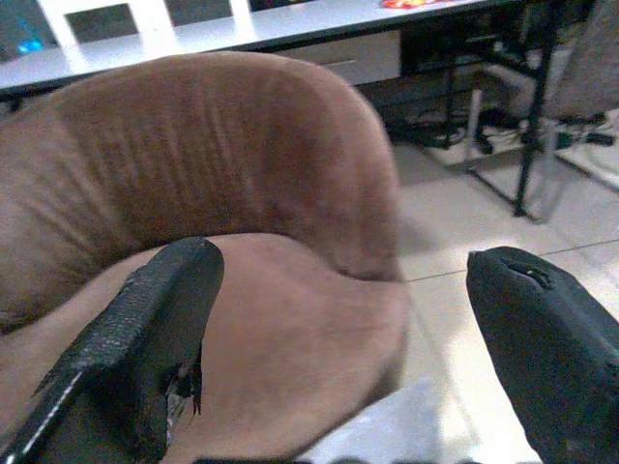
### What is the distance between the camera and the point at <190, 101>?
Its depth is about 0.797 m.

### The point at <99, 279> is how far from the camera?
It's 0.823 m away.

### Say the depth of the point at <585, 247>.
I'd estimate 1.207 m.

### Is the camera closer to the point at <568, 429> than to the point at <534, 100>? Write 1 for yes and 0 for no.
1

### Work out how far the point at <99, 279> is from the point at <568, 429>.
Close to 0.908 m.

